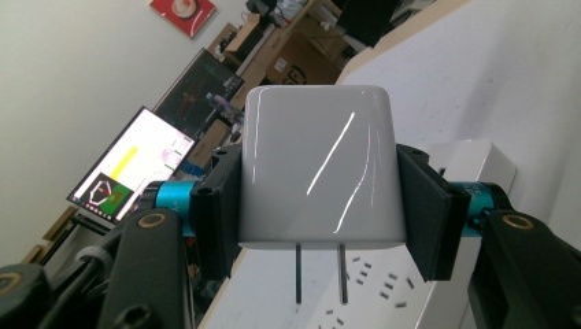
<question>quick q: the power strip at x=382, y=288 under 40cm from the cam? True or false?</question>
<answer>true</answer>
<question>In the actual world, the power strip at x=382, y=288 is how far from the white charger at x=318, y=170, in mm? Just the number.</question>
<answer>130</answer>
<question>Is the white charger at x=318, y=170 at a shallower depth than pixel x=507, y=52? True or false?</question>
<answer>true</answer>
